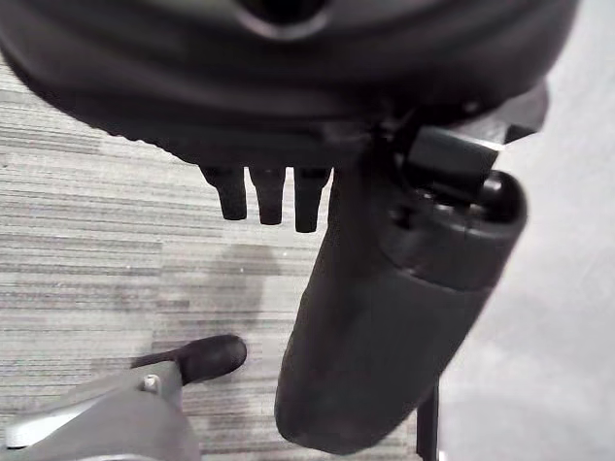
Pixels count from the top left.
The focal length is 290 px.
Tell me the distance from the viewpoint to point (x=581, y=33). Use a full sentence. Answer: The camera is separated from point (x=581, y=33) by 39.8 cm.
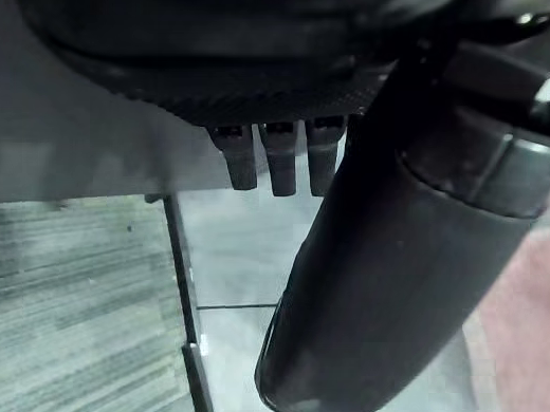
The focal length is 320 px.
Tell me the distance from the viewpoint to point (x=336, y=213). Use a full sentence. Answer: The camera is separated from point (x=336, y=213) by 6.1 cm.
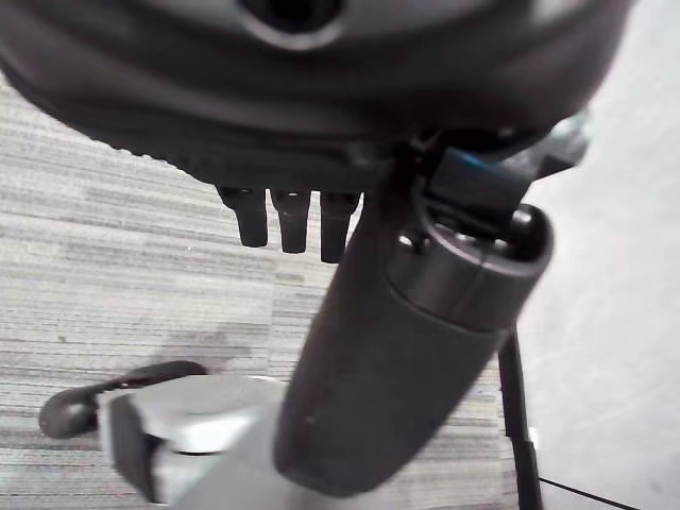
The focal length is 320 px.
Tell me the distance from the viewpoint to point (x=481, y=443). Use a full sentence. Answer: The camera is separated from point (x=481, y=443) by 72.0 cm.
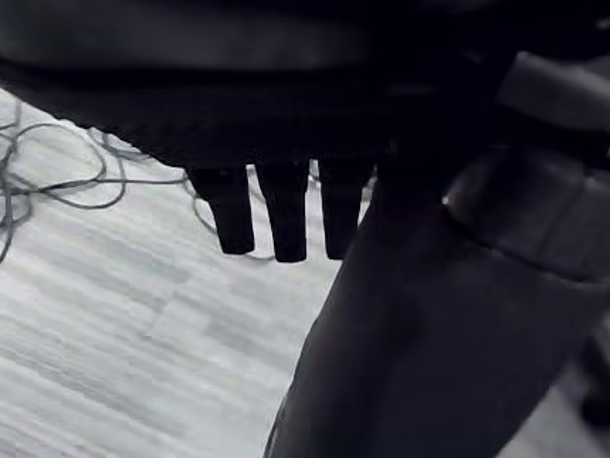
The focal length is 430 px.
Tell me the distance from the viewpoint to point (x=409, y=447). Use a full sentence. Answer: The camera is separated from point (x=409, y=447) by 8.5 cm.
